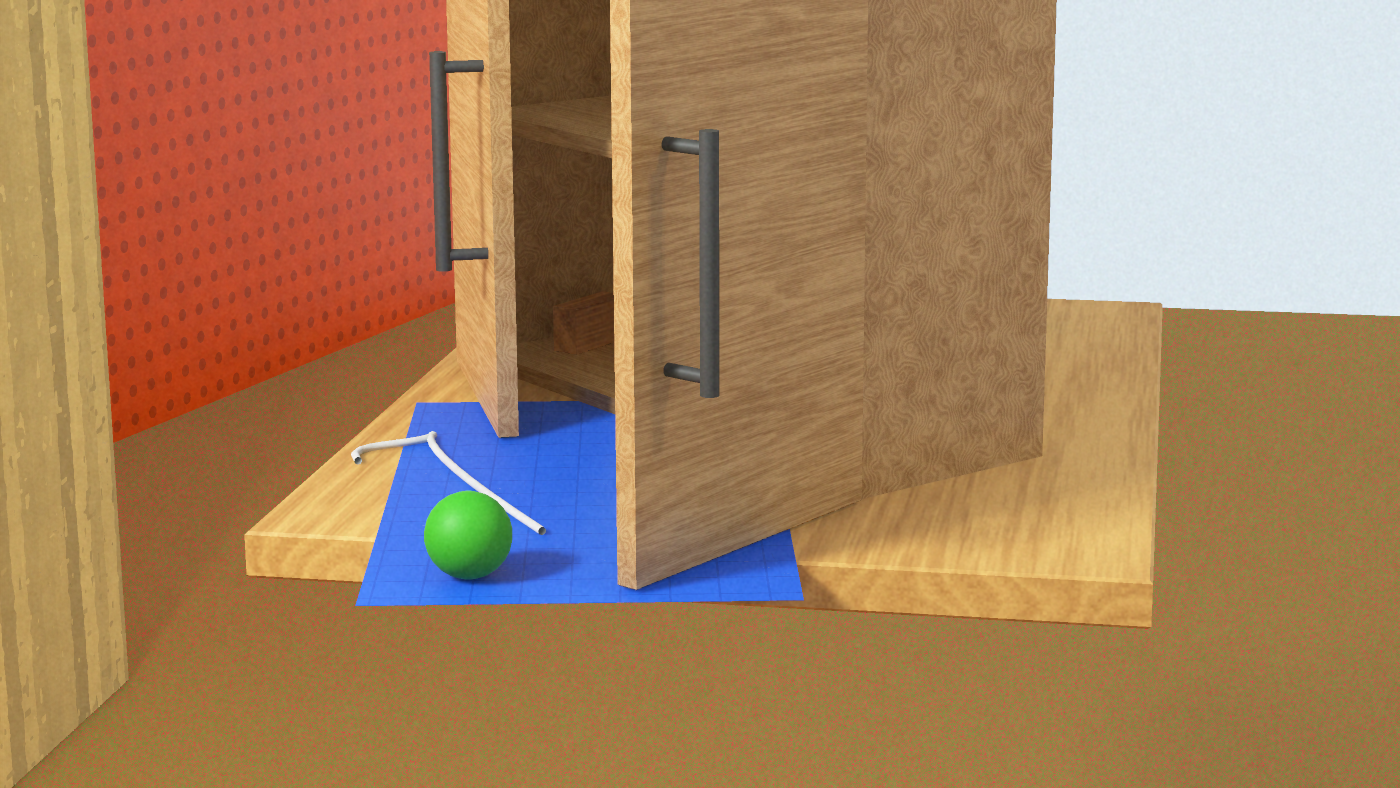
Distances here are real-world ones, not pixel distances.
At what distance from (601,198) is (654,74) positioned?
1.983 ft

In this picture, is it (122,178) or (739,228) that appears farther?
(122,178)

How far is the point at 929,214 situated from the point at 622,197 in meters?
0.281

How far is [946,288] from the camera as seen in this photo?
1.621 meters

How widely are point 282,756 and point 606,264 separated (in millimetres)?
1716

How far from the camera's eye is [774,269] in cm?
149.4

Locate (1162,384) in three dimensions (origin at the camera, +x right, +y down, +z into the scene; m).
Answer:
(0.980, -0.020, 5.441)

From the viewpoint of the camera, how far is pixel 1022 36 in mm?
1616

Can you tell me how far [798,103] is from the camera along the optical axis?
1.486m

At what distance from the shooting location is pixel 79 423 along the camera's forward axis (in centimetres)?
358.6

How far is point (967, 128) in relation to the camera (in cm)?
160.4

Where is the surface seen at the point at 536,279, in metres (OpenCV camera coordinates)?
(-0.125, -0.087, 1.963)

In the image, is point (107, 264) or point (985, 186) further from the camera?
point (107, 264)

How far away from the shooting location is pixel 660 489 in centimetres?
144.4

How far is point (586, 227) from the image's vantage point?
1981 mm

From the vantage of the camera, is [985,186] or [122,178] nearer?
[985,186]

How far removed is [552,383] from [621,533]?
44.3 cm

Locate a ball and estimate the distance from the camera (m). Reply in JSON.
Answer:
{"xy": [468, 535], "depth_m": 1.440}
